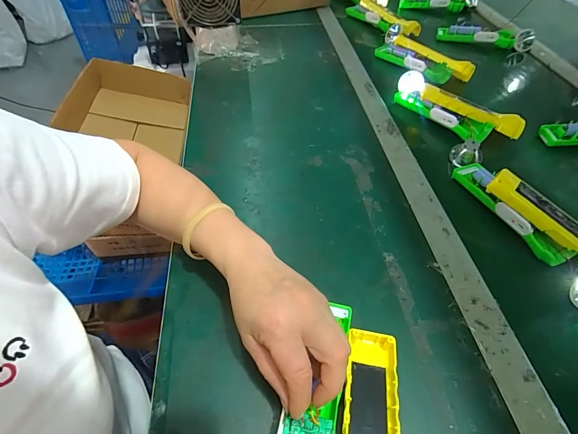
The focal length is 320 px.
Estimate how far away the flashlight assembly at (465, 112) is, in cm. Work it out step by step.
Edge pixels: (397, 84), (519, 137)
True size ≈ 21.9 cm
Apparent size = √((519 - 397)² + (137 - 84)²) = 133 px
Distance = focal length × true size / apparent size = 320 × 21.9 / 133 = 52.7 cm
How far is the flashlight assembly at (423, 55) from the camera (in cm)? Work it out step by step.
Edge pixels: (384, 37), (469, 80)
True size ≈ 19.1 cm
Apparent size = √((469 - 384)² + (80 - 37)²) = 95 px
Distance = focal length × true size / apparent size = 320 × 19.1 / 95 = 64.3 cm
